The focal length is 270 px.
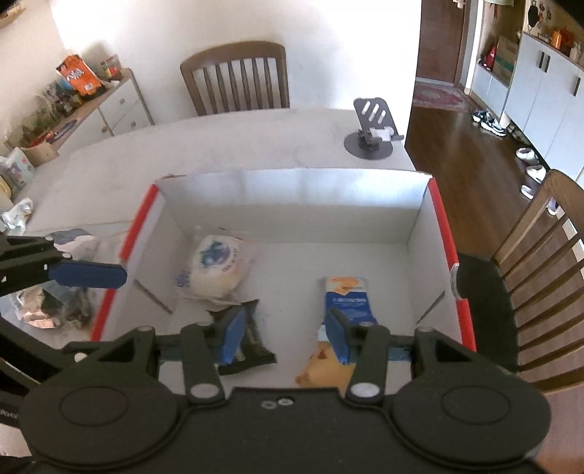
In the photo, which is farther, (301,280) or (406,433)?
(301,280)

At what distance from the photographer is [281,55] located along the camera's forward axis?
0.852 meters

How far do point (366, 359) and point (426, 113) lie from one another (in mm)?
2355

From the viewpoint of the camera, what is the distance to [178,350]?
0.271 ft

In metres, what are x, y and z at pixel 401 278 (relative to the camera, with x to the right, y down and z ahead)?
(0.127, 0.032, 0.279)

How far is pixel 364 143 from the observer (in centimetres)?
41.5

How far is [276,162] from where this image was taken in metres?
0.415

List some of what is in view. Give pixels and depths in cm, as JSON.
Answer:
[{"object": "white cardboard box", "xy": [292, 196], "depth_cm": 26.2}]

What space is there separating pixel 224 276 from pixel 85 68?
116.6 centimetres

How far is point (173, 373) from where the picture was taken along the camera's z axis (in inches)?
9.55

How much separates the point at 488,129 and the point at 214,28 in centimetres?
213.6

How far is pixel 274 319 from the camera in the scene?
0.271 meters

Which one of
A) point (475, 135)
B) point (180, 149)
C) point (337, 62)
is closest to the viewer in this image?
point (180, 149)

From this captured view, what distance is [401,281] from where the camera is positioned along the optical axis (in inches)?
10.90

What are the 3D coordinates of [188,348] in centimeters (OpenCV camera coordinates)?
(-3.0, 3.1, 7.7)

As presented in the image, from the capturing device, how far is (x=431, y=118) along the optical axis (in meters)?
1.759

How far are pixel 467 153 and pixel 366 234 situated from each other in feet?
5.915

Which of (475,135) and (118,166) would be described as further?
(475,135)
